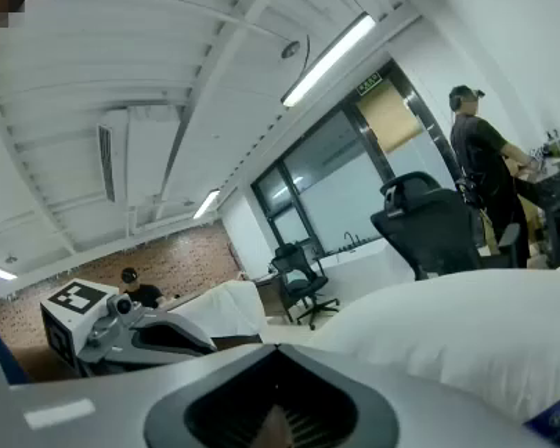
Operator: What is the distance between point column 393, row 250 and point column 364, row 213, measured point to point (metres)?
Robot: 0.82 metres
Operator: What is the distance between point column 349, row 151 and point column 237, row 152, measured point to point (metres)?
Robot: 1.90 metres
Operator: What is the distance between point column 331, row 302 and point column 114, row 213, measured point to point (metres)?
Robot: 3.86 metres
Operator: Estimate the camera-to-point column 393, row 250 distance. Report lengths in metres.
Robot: 2.46 metres
